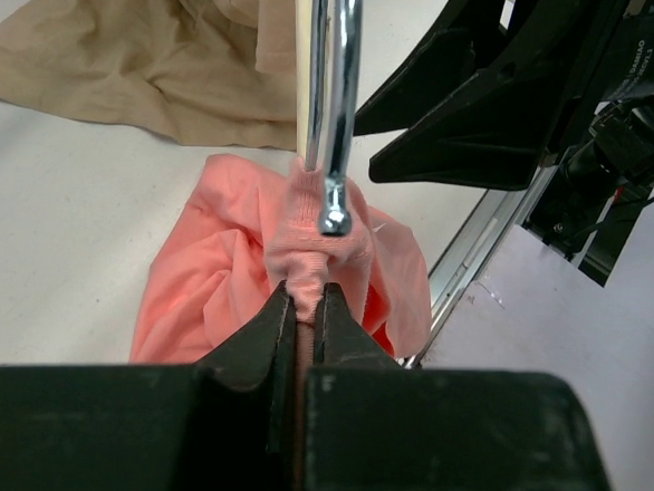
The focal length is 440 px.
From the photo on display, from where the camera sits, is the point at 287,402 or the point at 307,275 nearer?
the point at 287,402

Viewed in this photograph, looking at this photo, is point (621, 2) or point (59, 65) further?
point (59, 65)

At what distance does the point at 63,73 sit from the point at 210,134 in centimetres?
17.9

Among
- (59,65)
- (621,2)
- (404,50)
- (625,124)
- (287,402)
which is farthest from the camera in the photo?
(404,50)

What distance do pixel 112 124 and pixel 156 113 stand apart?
0.06 m

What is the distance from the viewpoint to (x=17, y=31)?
1.622 ft

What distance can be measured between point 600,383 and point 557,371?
49 mm

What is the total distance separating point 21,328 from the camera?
415 millimetres

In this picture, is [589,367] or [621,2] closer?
[621,2]

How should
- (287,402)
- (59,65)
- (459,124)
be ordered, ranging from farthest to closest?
1. (59,65)
2. (459,124)
3. (287,402)

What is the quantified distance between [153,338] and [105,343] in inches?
2.18

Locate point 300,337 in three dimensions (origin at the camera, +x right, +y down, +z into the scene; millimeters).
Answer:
(-7, 24, 117)

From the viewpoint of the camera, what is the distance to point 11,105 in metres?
0.49

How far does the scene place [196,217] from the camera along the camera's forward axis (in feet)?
1.49

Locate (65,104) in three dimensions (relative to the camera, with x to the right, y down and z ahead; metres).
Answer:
(-0.298, -0.161, 0.494)

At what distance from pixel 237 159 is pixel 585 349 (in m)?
0.42

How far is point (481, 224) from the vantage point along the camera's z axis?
506 millimetres

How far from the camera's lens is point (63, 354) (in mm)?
411

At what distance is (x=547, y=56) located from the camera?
0.17 metres

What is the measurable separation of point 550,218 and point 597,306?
11.1 cm

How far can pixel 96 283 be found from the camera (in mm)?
436

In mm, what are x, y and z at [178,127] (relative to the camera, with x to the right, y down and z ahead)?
(-170, -135, 498)

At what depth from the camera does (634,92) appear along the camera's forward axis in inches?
8.03
